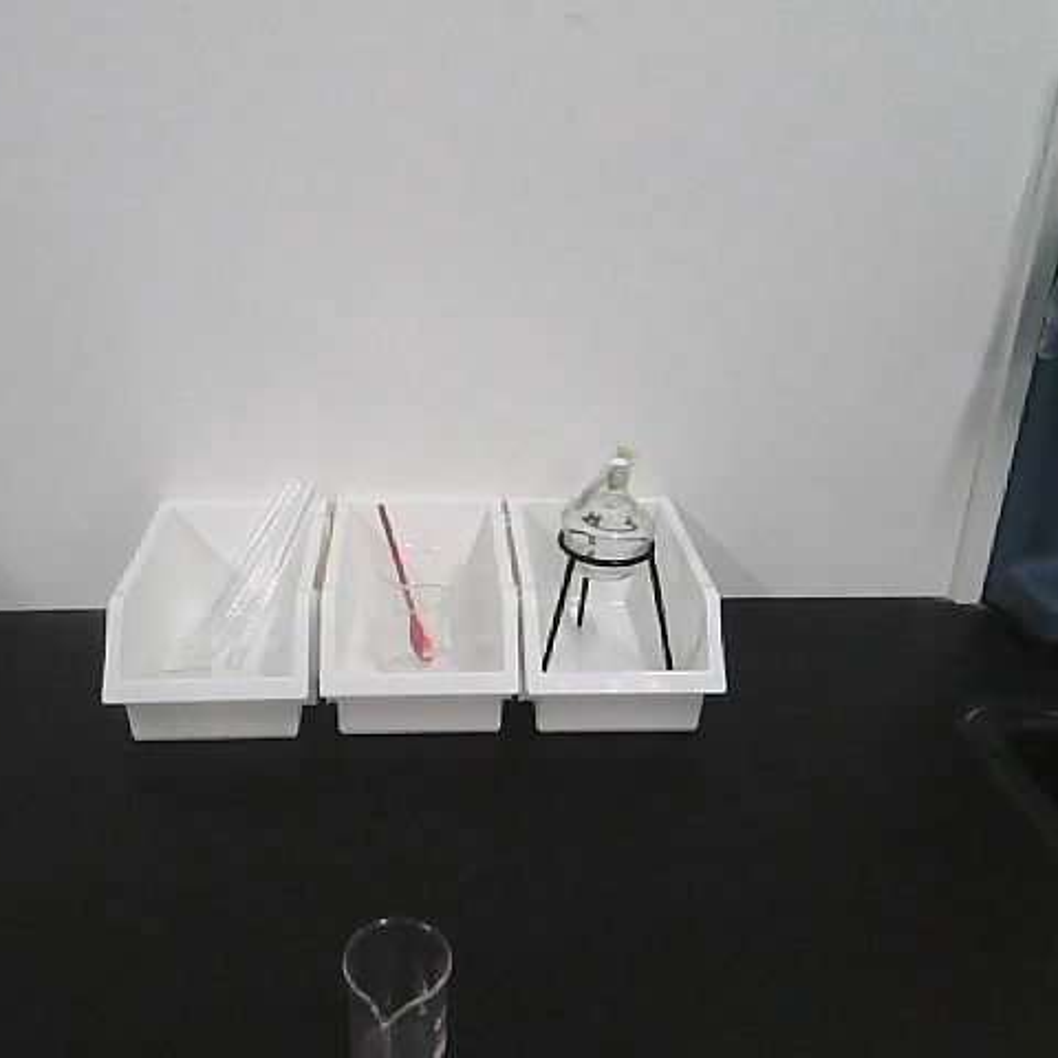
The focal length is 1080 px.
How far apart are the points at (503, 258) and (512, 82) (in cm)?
13.9
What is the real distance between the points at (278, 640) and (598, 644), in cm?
29.2
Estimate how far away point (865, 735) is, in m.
0.257
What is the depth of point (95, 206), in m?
0.904
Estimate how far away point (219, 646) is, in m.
0.971
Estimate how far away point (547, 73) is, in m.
0.869
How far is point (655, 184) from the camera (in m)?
0.906
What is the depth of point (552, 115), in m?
0.881
